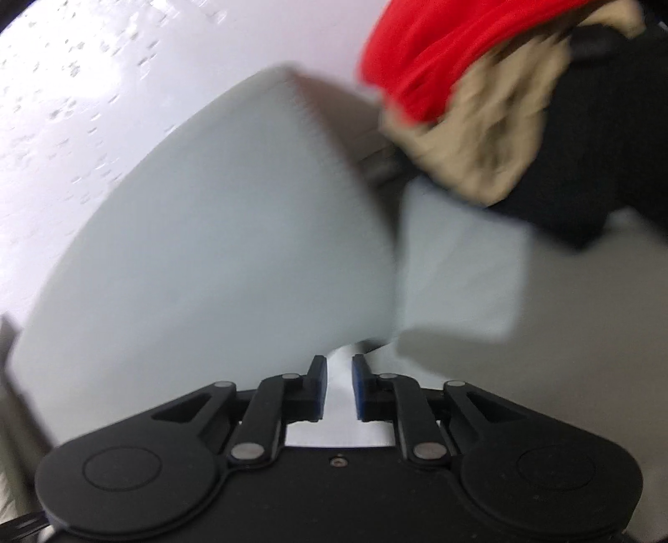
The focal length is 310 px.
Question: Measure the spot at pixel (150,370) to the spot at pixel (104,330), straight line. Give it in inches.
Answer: 3.8 in

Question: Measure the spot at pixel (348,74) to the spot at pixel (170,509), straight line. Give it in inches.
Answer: 17.0 in

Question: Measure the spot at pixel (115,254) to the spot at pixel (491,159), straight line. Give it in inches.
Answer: 15.4 in

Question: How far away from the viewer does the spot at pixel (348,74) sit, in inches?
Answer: 13.0 in

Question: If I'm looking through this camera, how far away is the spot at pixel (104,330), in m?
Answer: 0.349 m

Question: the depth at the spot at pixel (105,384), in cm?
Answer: 38.6 cm

